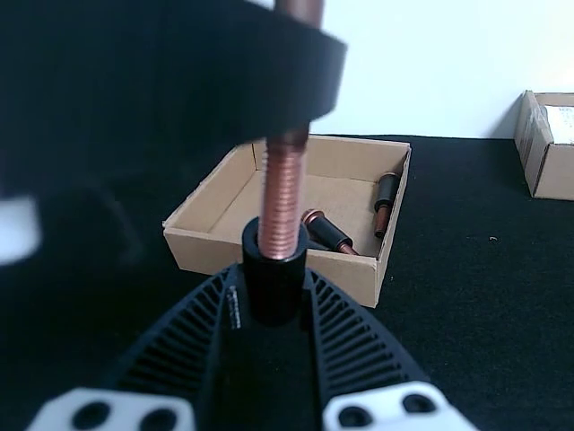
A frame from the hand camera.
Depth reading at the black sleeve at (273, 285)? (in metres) Around 0.115m
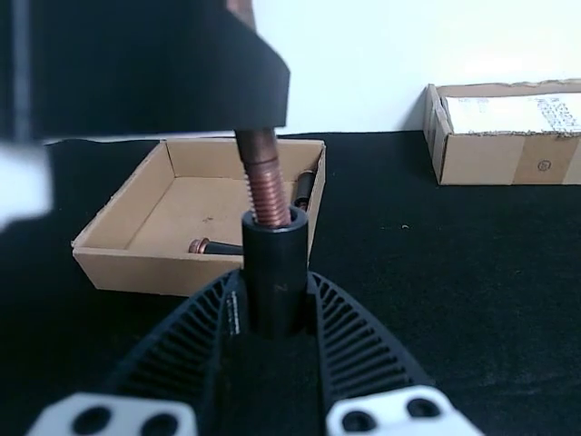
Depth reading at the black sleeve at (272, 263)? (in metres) Around 0.114m
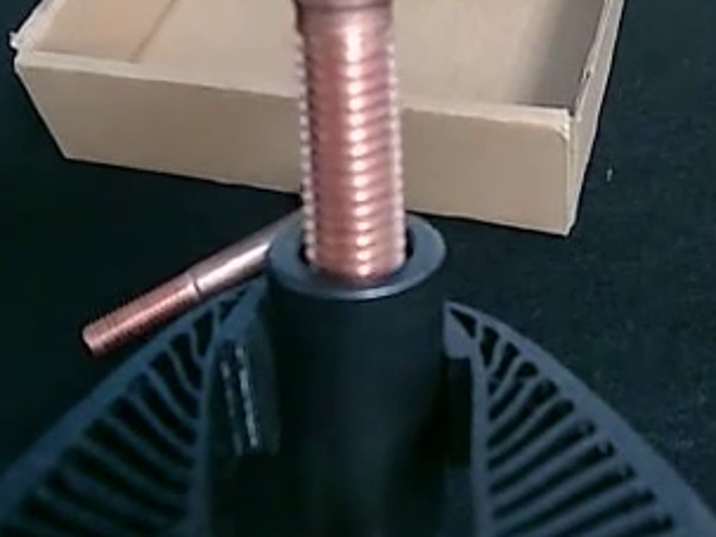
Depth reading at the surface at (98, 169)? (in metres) Around 0.322m
